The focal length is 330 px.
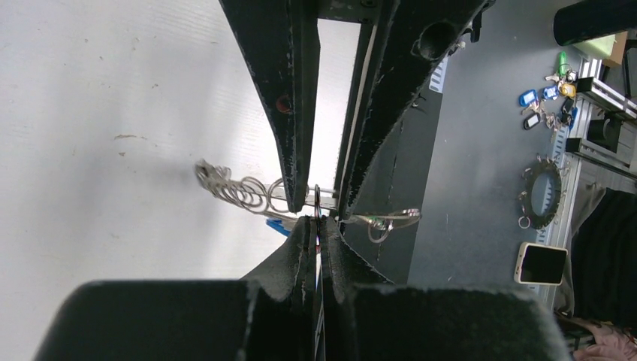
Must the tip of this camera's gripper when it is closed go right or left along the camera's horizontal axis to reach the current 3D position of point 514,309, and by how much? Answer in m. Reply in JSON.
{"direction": "right", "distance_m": 0.020}

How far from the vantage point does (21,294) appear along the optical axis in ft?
0.915

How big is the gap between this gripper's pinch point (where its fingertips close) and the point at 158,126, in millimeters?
241

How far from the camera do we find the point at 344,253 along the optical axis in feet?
0.318

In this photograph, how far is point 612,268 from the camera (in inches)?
32.03

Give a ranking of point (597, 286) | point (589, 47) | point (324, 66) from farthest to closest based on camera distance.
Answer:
point (597, 286) > point (589, 47) > point (324, 66)

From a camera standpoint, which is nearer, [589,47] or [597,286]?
[589,47]

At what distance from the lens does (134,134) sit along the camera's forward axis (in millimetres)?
307

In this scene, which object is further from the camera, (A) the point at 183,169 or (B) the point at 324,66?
(B) the point at 324,66

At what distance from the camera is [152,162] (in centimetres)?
31.6

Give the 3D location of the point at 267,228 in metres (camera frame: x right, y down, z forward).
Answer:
(-0.064, 0.052, 0.378)

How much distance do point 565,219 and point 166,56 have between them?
801 millimetres

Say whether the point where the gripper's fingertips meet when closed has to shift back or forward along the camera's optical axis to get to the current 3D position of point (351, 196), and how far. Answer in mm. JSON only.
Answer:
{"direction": "back", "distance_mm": 27}

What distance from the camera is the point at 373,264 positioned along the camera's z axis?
1.502ft

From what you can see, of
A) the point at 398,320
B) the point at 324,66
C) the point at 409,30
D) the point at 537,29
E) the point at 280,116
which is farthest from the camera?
the point at 537,29

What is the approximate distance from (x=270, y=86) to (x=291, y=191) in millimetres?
44

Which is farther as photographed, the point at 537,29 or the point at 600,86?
the point at 600,86

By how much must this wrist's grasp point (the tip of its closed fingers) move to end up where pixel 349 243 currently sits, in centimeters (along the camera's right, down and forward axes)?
(3.7, 6.2, 28.7)

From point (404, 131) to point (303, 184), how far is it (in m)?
0.365

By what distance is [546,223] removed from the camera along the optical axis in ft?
2.147

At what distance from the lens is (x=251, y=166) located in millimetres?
362

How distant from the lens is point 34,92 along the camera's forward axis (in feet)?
0.885

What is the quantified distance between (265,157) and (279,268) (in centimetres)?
29.2

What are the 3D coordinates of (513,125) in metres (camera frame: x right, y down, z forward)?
(0.342, -0.104, 0.581)

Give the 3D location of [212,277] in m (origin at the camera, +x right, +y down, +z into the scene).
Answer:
(-0.120, 0.103, 0.354)

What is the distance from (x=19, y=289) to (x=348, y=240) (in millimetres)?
336

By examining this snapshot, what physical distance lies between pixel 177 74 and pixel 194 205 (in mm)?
132
